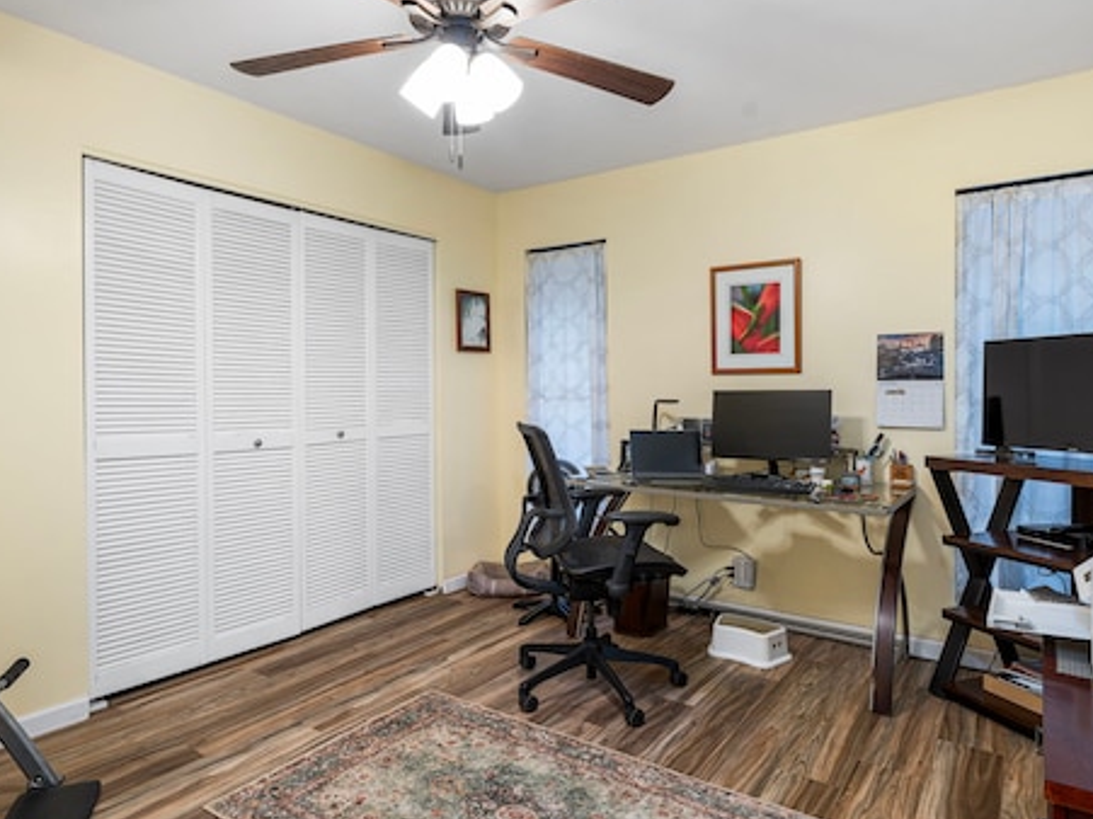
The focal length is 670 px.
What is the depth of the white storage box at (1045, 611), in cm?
132.9
